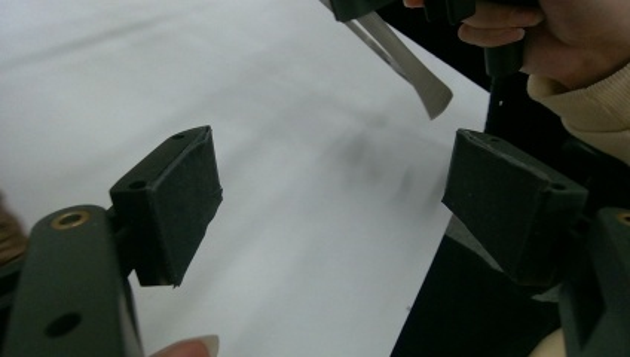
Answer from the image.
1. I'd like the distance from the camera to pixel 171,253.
78 mm
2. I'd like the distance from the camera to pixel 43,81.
252 mm
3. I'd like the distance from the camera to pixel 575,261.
69 mm
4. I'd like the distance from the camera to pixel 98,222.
66 mm
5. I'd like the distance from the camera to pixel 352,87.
403 mm
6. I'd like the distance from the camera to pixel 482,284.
353 mm
